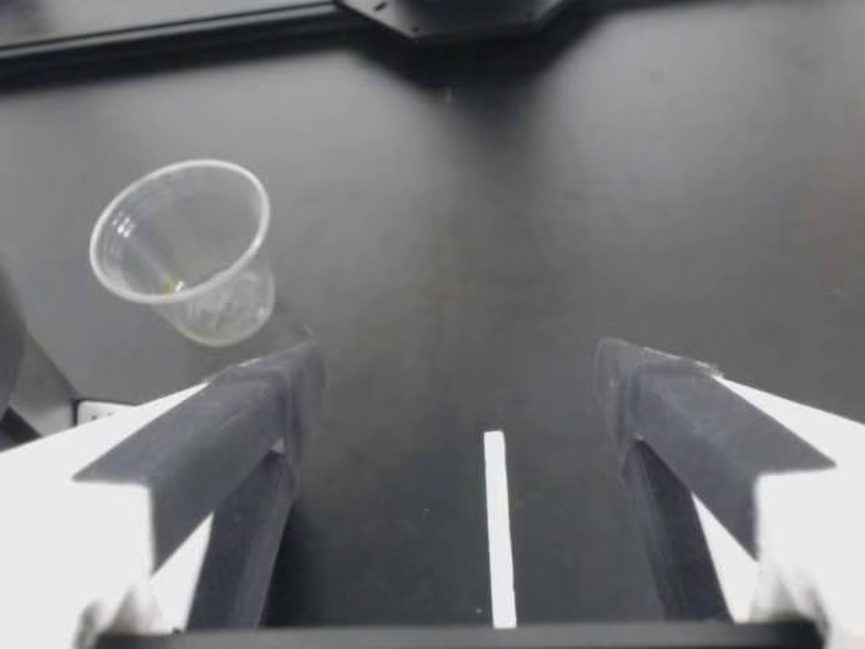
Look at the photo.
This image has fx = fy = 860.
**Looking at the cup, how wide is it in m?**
~0.091 m

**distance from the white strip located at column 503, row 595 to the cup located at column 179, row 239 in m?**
~0.270 m

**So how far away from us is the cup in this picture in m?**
~0.495 m

